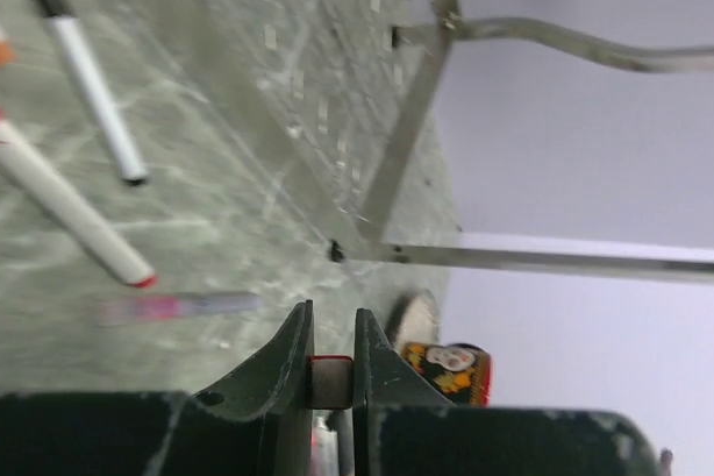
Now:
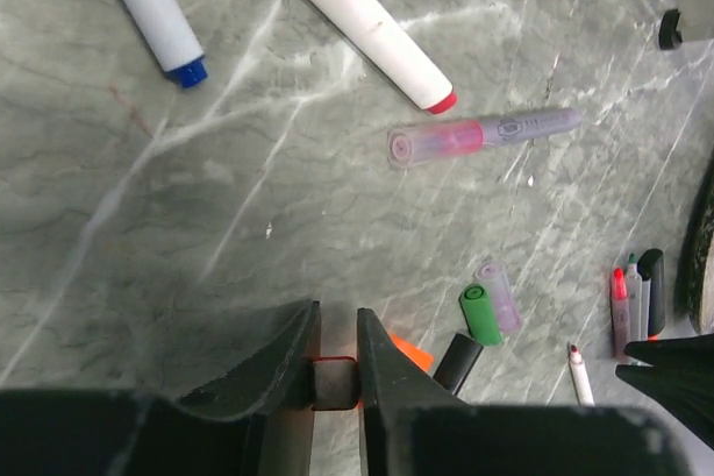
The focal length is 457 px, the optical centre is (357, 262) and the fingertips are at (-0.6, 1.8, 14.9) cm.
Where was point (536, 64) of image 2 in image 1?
[231, 261]
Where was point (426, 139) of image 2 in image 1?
[127, 305]
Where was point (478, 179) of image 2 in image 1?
[175, 340]
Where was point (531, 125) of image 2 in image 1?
[220, 302]
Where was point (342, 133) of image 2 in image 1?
[51, 295]
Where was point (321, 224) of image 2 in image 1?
[17, 365]
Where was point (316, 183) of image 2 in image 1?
[20, 331]
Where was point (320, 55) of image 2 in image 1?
[41, 238]
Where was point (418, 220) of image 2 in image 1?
[115, 368]
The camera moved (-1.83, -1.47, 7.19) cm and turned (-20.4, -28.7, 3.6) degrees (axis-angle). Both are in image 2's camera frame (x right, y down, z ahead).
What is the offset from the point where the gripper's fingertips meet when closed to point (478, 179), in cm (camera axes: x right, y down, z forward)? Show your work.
Match in image 1: (175, 340)
Lens distortion: small
Without the rotation = (175, 340) rotated by (20.4, 28.7, -3.6) degrees = (415, 176)
Disparity in x = 415 − 478 = -63 px
Pixels from centre = 415 − 357 = 58 px
Depth = (focal length × move right − pixels from centre × move ahead) / disparity = (457 × (-1.83) − 58 × 7.19) / (-63) = (-836.31 − 417.02) / (-63) = -1253.33 / (-63) = 19.9 cm
Right of the camera = (x − centre x) × depth / focal length = (478 − 357) × 19.9 / 457 = 5.3 cm
Down from the camera = (y − centre y) × depth / focal length = (179 − 262) × 19.9 / 457 = -3.6 cm
From the fingertips = (right, down, depth) − fingertips = (5.3, -3.6, 19.9) − (-0.6, 1.8, 14.9) = (5.9, -5.4, 5.0) cm
Is that point where the fingertips would close? no
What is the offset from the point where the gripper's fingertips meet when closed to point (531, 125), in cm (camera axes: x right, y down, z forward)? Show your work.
Match in image 1: (220, 302)
Lens distortion: small
Without the rotation = (220, 302) rotated by (20.4, 28.7, -3.6) degrees = (453, 135)
Disparity in x = 453 − 531 = -78 px
Pixels from centre = 453 − 357 = 96 px
Depth = (focal length × move right − pixels from centre × move ahead) / disparity = (457 × (-1.83) − 96 × 7.19) / (-78) = (-836.31 − 690.24) / (-78) = -1526.55 / (-78) = 19.6 cm
Right of the camera = (x − centre x) × depth / focal length = (531 − 357) × 19.6 / 457 = 7.5 cm
Down from the camera = (y − centre y) × depth / focal length = (125 − 262) × 19.6 / 457 = -5.9 cm
From the fingertips = (right, down, depth) − fingertips = (7.5, -5.9, 19.6) − (-0.6, 1.8, 14.9) = (8.1, -7.7, 4.7) cm
Is that point where the fingertips would close? no
